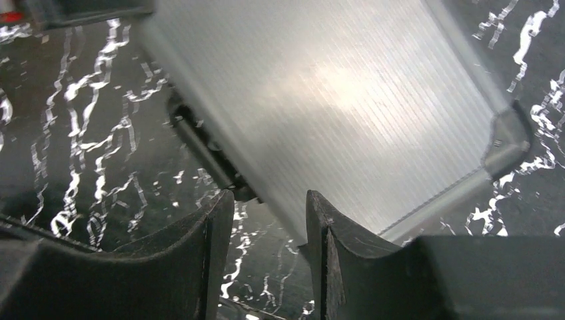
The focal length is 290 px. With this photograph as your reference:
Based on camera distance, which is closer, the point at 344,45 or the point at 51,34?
the point at 344,45

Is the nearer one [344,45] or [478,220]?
[344,45]

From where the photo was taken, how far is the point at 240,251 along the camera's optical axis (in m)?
0.355

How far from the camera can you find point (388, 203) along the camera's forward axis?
23.4 centimetres

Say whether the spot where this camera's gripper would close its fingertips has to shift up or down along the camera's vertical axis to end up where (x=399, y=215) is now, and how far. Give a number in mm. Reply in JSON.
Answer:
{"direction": "down", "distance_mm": 25}

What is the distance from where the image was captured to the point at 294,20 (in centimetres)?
21.6

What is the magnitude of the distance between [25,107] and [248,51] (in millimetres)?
310

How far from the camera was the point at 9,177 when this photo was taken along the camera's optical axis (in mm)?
361

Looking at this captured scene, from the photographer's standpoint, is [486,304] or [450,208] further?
[450,208]

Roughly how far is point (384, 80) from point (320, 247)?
0.560ft

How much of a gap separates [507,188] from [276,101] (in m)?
0.283

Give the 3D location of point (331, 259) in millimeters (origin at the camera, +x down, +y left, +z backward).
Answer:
(24, -12, -73)

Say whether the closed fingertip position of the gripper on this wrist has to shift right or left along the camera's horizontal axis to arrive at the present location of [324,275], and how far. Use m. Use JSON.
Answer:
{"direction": "right", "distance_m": 0.020}

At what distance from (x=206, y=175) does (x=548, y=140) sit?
380 mm

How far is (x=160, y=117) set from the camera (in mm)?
335

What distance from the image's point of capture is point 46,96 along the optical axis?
1.116 ft

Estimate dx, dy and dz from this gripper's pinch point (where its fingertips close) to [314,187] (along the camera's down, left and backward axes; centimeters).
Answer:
(0.2, -3.4, -8.6)

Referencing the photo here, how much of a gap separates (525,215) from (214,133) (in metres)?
0.352

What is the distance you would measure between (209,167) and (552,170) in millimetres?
382

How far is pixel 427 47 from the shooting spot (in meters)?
0.214

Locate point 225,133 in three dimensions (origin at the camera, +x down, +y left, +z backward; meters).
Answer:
(-0.024, 0.046, -0.232)

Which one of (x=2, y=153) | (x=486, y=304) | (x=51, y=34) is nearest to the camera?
(x=486, y=304)

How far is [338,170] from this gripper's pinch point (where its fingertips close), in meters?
0.099

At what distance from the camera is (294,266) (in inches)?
13.89

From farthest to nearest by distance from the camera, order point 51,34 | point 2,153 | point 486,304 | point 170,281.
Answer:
point 2,153
point 51,34
point 170,281
point 486,304

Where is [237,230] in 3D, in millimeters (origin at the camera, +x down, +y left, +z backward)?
(82, 55, -350)

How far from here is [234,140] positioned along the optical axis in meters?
0.233
